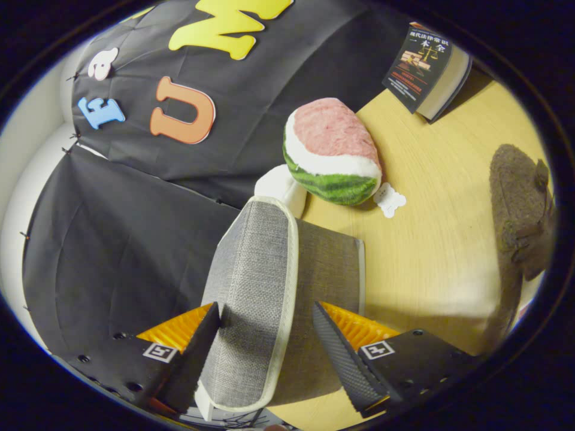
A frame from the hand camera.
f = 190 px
1. What's the 3D distance the watermelon plush at [332, 152] to pixel [210, 96] (metres)? A rough figure will do. Leave out the unit.
0.55
2. How do the grey fabric storage box lid at [254, 281] and pixel [210, 96] compare, which is closer to the camera?
grey fabric storage box lid at [254, 281]
3. If I'm looking through this camera, how far away is pixel [236, 265] (metres)? A rough figure will do. Leave out the unit.
0.15
4. which is deeper the white tag at [390, 199] or pixel [384, 146]
pixel [384, 146]
5. Let me know the depth of the watermelon plush at [332, 152]. Measure in metres. A rough figure will do. Leave out the unit.
0.24
6. What's the camera depth reading for pixel [389, 124] (metres)? A rough figure will do. Leave out the unit.
0.30
